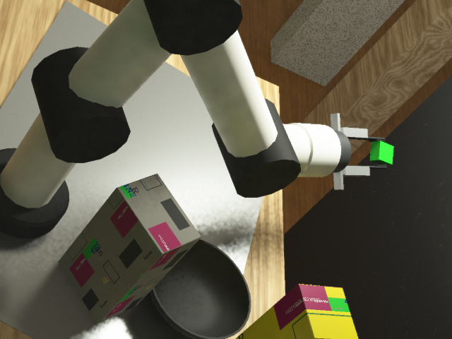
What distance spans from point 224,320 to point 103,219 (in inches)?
9.87

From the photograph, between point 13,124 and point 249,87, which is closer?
point 249,87

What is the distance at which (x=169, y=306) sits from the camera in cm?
126.2

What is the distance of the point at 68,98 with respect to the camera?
1.062m

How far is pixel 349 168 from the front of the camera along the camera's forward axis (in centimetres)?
140.1

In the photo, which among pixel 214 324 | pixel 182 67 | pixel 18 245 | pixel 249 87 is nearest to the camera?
pixel 249 87

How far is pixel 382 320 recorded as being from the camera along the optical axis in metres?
1.591

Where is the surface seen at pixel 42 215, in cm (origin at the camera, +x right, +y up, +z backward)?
(-22.7, -5.6, -120.0)

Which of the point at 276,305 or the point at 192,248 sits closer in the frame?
the point at 276,305

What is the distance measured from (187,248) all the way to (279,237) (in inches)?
13.46

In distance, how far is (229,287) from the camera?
131.4cm

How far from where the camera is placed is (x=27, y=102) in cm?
134.6

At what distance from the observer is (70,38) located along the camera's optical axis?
4.815 feet

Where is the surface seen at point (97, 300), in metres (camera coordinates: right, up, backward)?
(-0.156, -0.159, -1.181)

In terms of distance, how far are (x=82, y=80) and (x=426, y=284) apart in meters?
0.716

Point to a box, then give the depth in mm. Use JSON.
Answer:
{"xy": [128, 247], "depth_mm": 1117}

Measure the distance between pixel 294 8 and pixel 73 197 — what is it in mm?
2475

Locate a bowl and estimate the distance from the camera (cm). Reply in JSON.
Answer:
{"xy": [204, 294], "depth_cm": 130.5}

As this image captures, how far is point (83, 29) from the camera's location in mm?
1495
